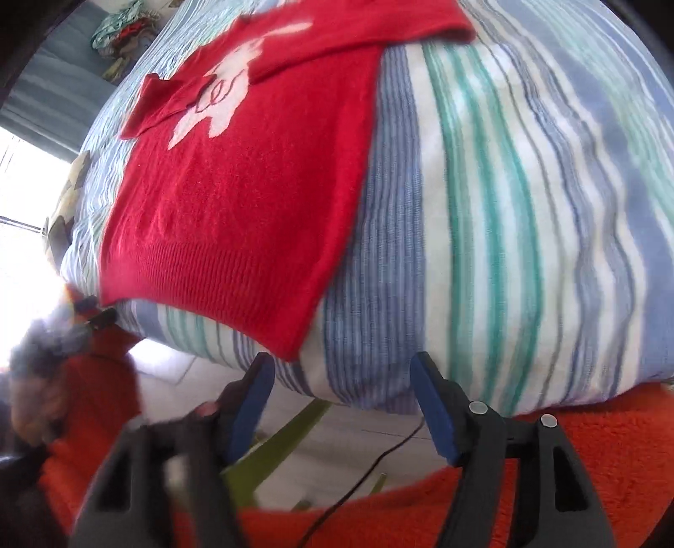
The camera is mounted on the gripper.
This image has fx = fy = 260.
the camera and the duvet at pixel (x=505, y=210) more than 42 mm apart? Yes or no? yes
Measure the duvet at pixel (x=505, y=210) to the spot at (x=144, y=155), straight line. 364 mm
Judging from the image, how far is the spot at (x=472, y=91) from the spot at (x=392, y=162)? 80 mm
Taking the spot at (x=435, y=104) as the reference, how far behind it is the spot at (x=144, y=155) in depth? 101 mm
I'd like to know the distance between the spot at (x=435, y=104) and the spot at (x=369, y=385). 160 mm
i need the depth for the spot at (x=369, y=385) 116 mm
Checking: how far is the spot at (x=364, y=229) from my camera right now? 119 mm
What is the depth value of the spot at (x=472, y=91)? 111 mm
